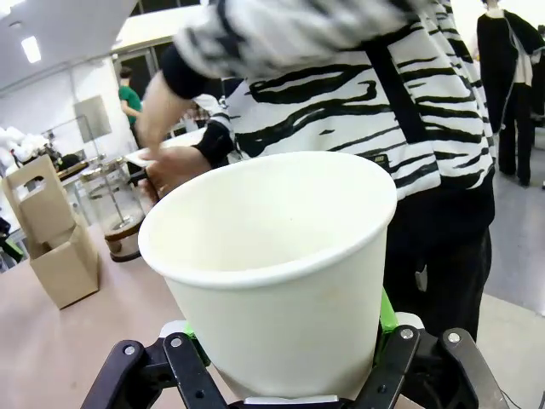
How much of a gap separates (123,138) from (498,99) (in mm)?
6338

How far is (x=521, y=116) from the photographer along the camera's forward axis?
6.038 ft

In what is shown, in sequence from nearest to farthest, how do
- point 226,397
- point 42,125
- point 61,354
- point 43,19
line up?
point 226,397, point 61,354, point 43,19, point 42,125

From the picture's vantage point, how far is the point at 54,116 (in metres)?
4.82

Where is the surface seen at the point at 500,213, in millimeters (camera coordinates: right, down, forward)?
(1618, 18, 1789)

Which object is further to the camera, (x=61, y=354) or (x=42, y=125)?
(x=42, y=125)

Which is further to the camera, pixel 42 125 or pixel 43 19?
pixel 42 125

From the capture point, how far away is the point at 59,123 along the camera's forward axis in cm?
491.2

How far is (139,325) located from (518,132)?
2.84m

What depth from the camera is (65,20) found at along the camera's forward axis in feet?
8.95

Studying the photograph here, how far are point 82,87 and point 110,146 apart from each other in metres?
1.40

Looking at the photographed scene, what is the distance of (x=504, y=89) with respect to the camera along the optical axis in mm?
1849

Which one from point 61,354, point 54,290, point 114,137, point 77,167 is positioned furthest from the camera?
point 114,137

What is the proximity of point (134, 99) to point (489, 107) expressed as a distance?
413.3 cm

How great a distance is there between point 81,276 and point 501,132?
2989mm

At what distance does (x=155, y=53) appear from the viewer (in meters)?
5.76

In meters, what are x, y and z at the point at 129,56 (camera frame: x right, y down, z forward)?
(-3.000, -3.235, 5.465)

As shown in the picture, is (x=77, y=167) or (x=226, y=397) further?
(x=77, y=167)

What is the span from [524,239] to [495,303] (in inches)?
25.24

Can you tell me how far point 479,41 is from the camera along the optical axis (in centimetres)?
183.8

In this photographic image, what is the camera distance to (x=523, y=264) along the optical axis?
129.8 centimetres

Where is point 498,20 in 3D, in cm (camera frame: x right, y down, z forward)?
(174.8, -147.2, 158.9)

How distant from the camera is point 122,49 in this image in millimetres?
5223
